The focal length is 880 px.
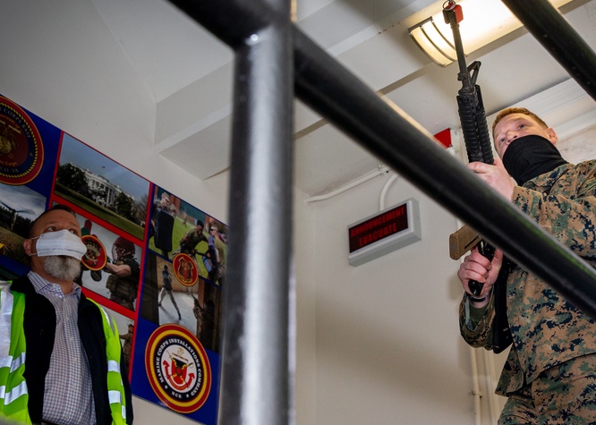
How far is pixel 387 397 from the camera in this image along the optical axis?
346 cm

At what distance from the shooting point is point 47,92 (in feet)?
10.5

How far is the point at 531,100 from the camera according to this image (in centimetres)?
358

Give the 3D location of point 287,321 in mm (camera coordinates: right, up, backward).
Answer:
(-4, -44, -353)

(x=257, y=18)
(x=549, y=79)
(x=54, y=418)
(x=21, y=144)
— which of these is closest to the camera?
(x=257, y=18)

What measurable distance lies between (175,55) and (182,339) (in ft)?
3.72

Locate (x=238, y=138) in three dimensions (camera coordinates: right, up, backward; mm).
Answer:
(-26, 32, -390)

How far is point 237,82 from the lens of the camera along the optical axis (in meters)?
0.41

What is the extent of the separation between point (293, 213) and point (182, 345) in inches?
119

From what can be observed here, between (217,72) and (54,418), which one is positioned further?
(217,72)

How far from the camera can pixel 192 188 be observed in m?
3.74

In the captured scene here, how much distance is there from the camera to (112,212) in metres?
3.27

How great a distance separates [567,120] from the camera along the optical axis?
3.49m

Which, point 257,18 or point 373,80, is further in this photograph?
point 373,80

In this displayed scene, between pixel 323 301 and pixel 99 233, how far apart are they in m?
1.17

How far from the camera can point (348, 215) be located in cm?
405

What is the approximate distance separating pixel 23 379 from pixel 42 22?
1395 millimetres

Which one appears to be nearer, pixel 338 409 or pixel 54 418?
pixel 54 418

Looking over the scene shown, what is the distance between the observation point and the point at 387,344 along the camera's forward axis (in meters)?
3.59

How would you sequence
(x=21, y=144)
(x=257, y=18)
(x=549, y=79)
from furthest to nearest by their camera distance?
(x=549, y=79), (x=21, y=144), (x=257, y=18)

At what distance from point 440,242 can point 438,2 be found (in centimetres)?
103

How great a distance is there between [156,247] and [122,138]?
17.6 inches

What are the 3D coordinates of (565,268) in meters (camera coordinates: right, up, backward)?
(0.19, -0.04, -0.62)
